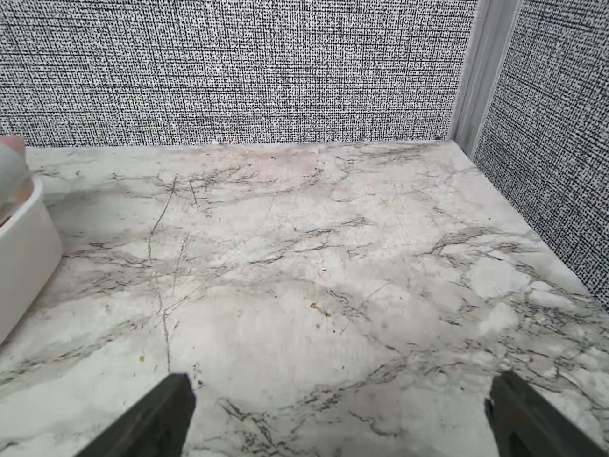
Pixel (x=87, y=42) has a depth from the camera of 0.403 m.
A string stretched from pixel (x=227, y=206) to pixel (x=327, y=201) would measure 0.107 m.
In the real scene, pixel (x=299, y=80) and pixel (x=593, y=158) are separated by 0.360 m, point to point.
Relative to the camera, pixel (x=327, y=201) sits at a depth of 0.349 m.
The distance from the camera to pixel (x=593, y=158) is 0.280 m.
